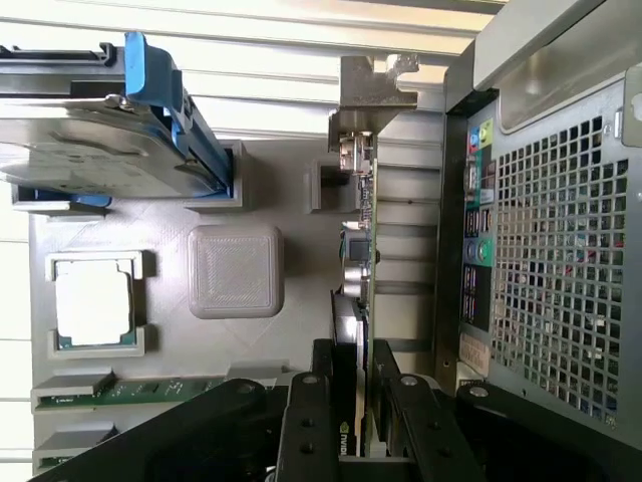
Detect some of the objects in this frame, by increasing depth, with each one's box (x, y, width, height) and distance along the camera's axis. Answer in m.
hard drive: [0, 33, 232, 165]; 0.112 m
metal computer case: [436, 78, 206, 370]; 0.159 m
green RAM stick: [35, 377, 189, 34]; 0.245 m

